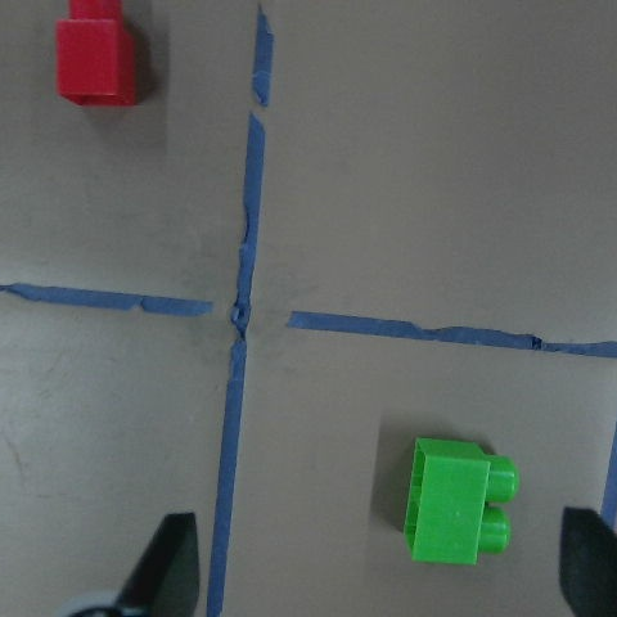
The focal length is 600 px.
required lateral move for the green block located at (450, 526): right
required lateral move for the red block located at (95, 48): left
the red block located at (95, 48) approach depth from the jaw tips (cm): 16.3
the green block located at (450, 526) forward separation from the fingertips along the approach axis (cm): 17.1
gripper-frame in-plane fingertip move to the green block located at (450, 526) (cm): 5.5 to the right, then 8.5 down
